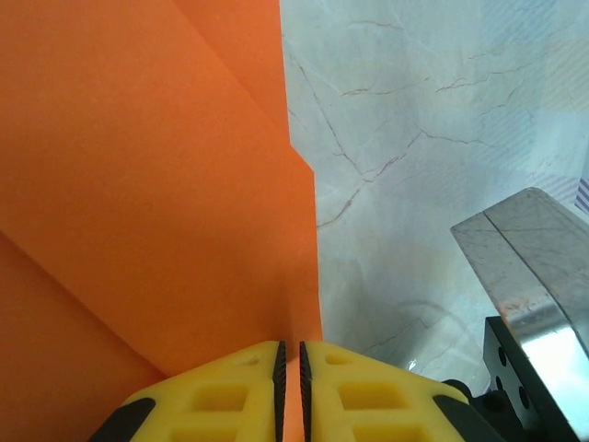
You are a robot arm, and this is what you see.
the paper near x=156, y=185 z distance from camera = 6.2 centimeters.
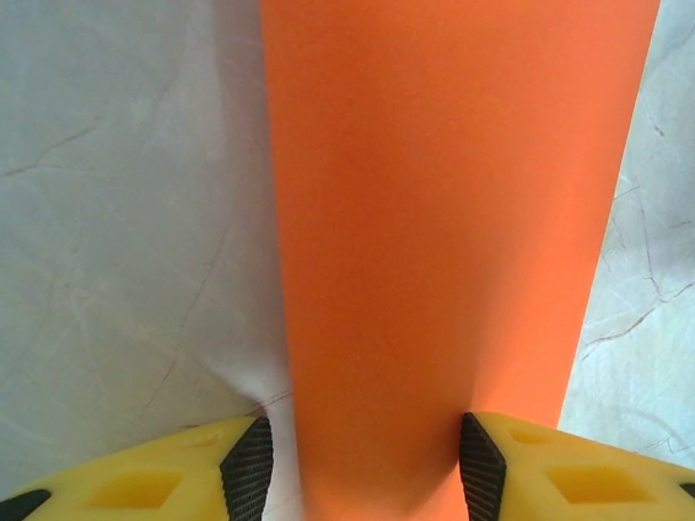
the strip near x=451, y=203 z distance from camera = 8.5 centimeters.
